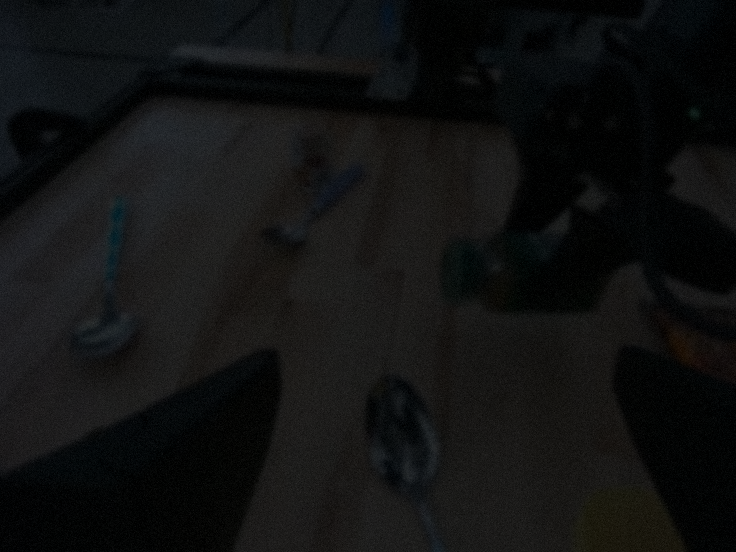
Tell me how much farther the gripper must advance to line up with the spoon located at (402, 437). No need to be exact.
about 0.13 m
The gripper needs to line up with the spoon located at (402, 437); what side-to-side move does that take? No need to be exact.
left: 0.01 m
